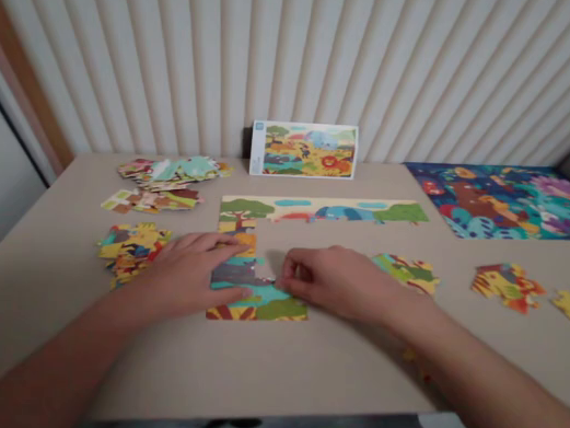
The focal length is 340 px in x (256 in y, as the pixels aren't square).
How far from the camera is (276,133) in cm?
53.4

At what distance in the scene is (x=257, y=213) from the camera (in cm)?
49.5

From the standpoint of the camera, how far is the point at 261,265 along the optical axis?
0.429 meters

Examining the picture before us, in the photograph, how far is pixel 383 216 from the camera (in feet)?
1.668

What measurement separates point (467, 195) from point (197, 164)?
0.443 metres

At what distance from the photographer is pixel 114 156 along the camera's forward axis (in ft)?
1.853

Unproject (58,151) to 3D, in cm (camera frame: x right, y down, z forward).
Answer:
(-39.9, -14.4, 56.2)

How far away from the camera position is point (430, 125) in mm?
576

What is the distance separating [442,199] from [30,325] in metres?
0.557

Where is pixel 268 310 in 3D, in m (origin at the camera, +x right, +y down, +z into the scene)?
(-0.018, 0.131, 0.390)

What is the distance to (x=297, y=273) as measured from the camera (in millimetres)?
405

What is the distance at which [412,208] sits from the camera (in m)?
0.532

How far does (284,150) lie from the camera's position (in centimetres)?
54.3

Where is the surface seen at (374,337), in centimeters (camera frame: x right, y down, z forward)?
(8.8, 15.9, 38.6)
